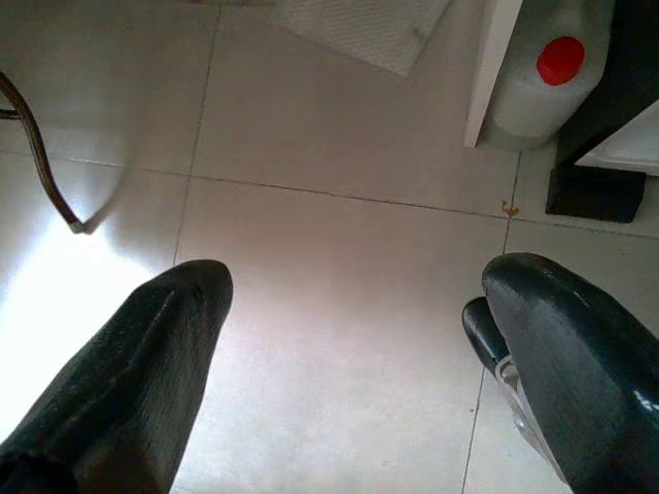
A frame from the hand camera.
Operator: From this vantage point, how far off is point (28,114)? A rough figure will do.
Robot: 66 cm.
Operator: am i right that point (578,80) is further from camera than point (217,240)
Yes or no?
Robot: No.
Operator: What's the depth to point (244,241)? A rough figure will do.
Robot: 68 cm.
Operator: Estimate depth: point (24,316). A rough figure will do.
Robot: 77 cm.
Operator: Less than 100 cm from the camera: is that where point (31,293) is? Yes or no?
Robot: Yes.
